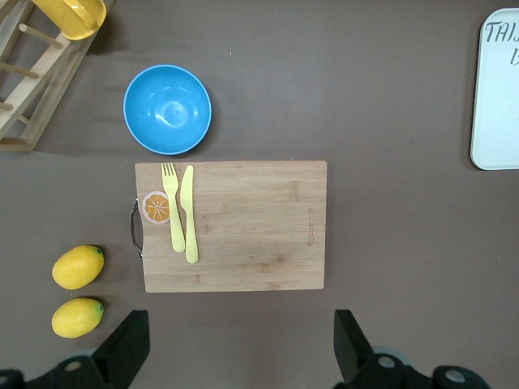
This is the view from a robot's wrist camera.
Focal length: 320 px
Along the camera's viewing axis, the cutting board at [260, 211] is 55.3 centimeters out.
Seen from the wrist camera, the cutting board at [260, 211] is offset from the fingertips by 0.7 centimeters to the right.
The up/down offset of the cutting board at [260, 211] from the tool axis, in the gripper's frame, is 0.5 centimeters up.
